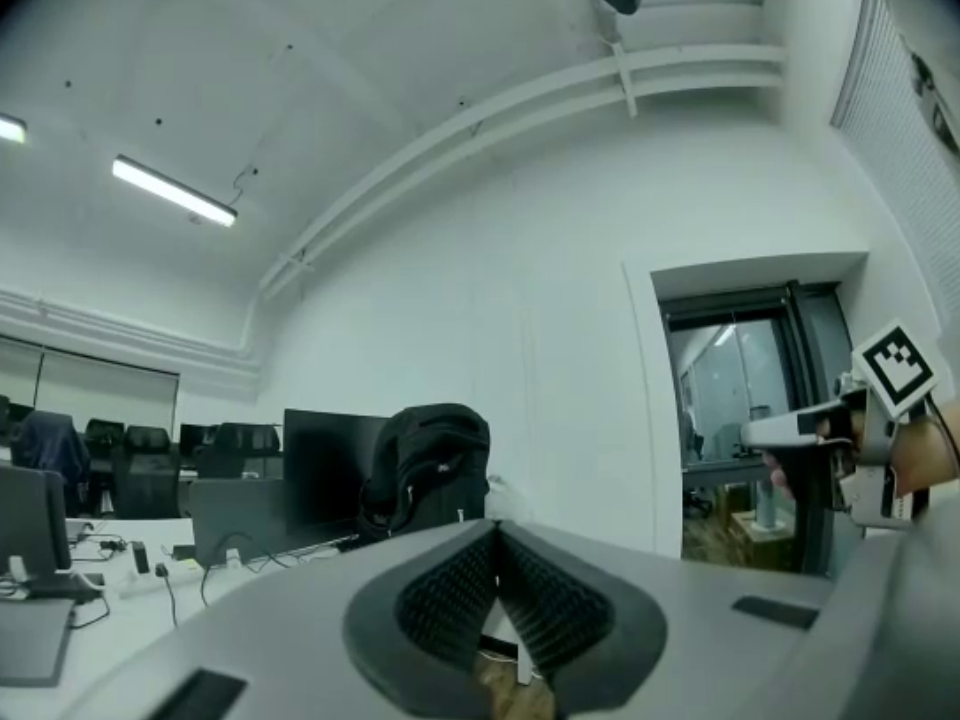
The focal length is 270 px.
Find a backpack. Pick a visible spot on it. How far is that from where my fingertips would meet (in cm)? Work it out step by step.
Where the fingertips would meet: pixel (506, 514), depth ≈ 11.0 cm
Backpack: pixel (434, 457), depth ≈ 58.6 cm
Forward = object depth - fingertip depth = 58.6 - 11.0 = 47.6 cm
Right of the fingertips ≈ -12.9 cm
Down from the fingertips ≈ 9.4 cm
Total distance = sqrt(forward^2 + right^2 + down^2) = sqrt(47.6^2 + (-12.9)^2 + 9.4^2) = 50.2 cm
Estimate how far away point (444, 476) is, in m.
0.62
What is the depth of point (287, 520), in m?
0.63
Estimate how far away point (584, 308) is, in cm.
113.6
